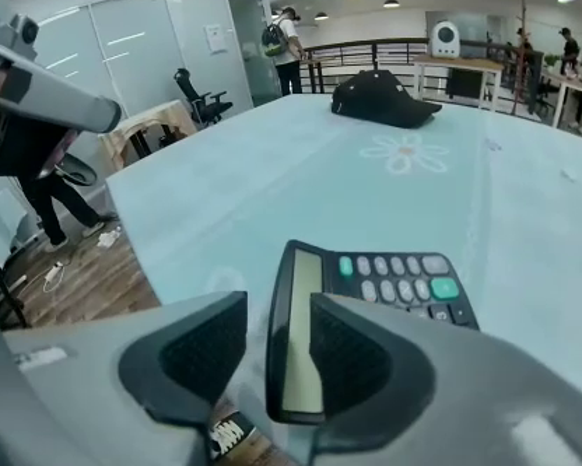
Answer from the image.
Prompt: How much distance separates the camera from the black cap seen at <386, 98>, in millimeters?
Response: 375

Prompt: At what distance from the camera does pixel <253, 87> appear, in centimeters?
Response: 363.8

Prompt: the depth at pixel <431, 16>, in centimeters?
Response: 391.6

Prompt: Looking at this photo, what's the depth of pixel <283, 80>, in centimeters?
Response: 267.1

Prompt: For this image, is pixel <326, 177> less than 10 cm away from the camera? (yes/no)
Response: no

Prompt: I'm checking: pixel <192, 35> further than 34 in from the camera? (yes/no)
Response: yes

